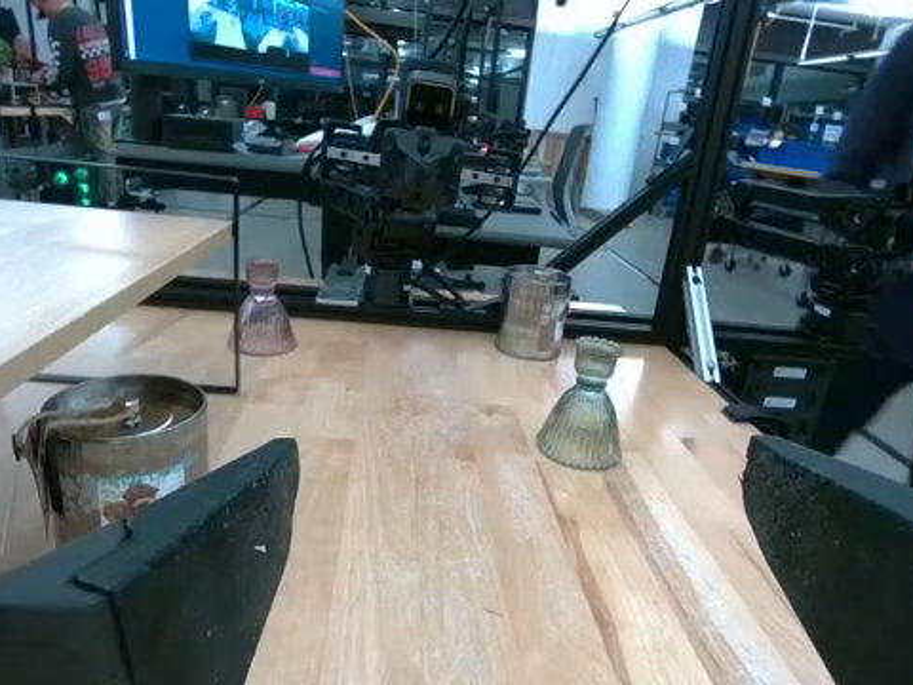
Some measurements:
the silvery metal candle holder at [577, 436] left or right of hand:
Right
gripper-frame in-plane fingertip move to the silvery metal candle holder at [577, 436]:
8.3 cm right; 17.5 cm down
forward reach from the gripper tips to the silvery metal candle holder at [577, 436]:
33.8 cm
